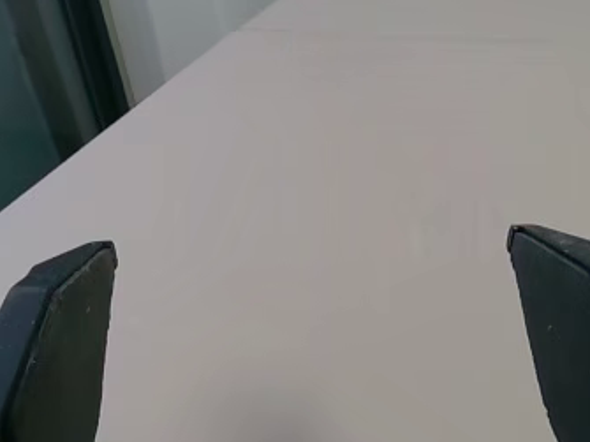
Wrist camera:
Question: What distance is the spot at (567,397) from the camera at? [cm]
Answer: 10.4 centimeters, roughly.

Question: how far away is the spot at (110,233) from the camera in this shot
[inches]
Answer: Looks like 13.1 inches.

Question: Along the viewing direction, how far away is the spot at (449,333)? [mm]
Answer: I'd say 252 millimeters.

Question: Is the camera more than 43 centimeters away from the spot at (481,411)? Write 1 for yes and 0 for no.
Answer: 0

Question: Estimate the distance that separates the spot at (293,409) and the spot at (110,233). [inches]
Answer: About 5.8 inches apart.

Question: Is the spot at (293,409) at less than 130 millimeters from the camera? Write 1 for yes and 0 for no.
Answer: 0

